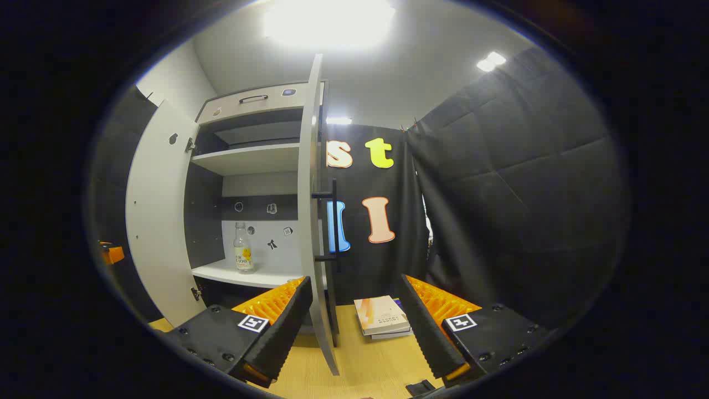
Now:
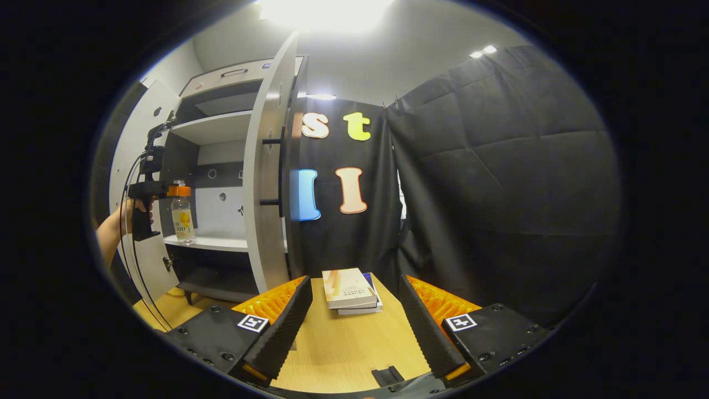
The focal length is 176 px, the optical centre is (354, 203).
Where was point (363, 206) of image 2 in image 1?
[391, 235]
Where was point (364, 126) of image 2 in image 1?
[386, 153]
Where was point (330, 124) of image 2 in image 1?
[353, 153]
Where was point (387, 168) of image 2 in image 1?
[412, 195]
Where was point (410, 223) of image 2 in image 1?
[437, 247]
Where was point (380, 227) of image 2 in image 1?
[409, 254]
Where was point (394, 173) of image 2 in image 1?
[419, 199]
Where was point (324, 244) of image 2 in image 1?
[355, 273]
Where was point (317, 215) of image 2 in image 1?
[346, 246]
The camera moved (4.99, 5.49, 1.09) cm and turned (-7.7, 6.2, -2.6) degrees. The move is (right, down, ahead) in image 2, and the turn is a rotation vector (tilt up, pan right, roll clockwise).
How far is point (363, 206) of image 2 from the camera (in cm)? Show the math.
Same point in image 1: (391, 235)
Lens distortion: small
Without the rotation = (391, 235) rotated by (7.7, -6.2, 2.6) degrees = (370, 212)
Parallax in x = 370 - 363 = 7 px, too small to triangulate
Estimated depth ≈ 102.5 cm
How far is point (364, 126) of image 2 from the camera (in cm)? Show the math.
Same point in image 1: (386, 153)
Lens distortion: too large to triangulate
Estimated depth ≈ 110.4 cm
